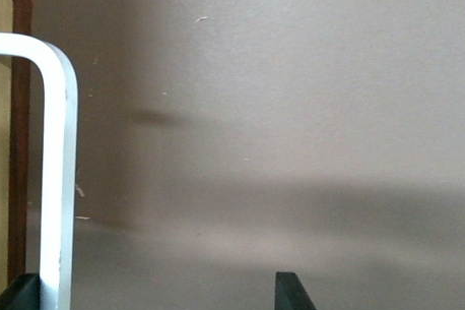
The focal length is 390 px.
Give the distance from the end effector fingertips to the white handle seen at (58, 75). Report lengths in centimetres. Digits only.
9.3
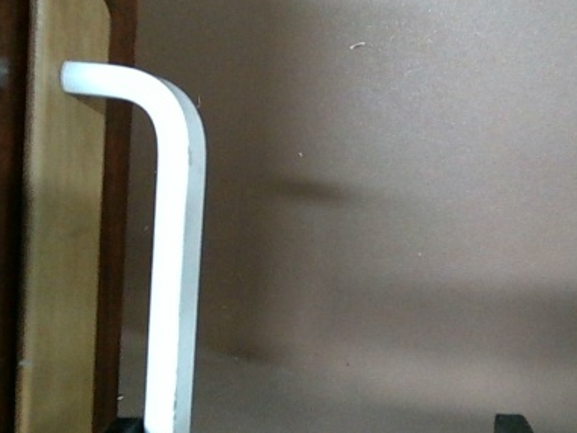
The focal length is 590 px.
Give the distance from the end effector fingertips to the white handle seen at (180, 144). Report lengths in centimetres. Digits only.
8.8
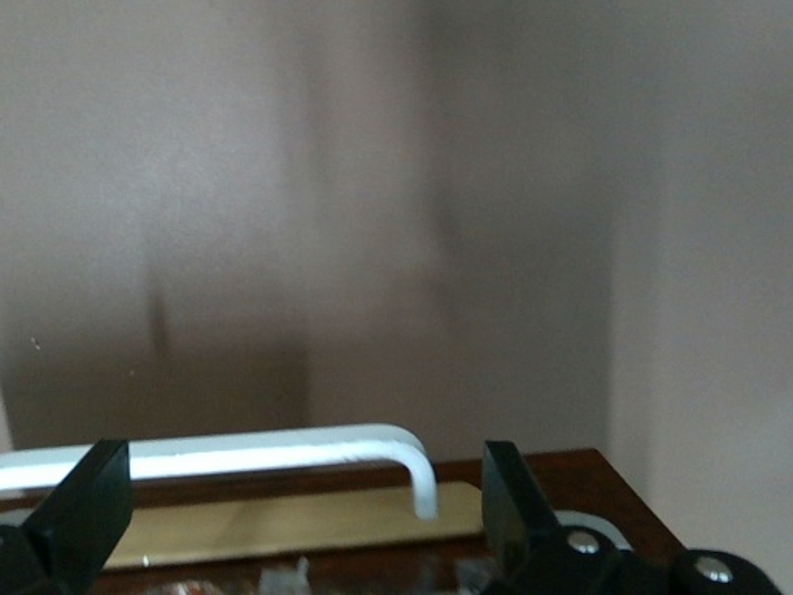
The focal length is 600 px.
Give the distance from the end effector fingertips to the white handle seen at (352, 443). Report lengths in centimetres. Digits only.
5.0
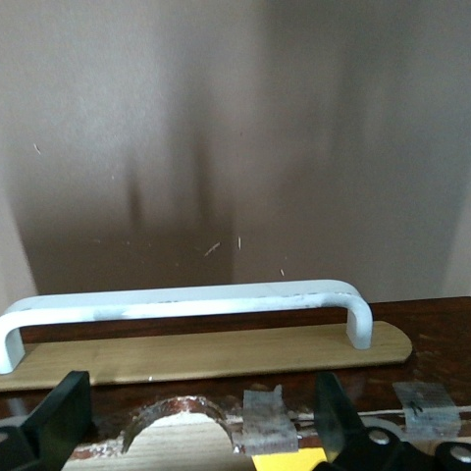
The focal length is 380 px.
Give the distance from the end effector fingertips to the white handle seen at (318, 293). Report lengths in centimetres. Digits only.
6.3
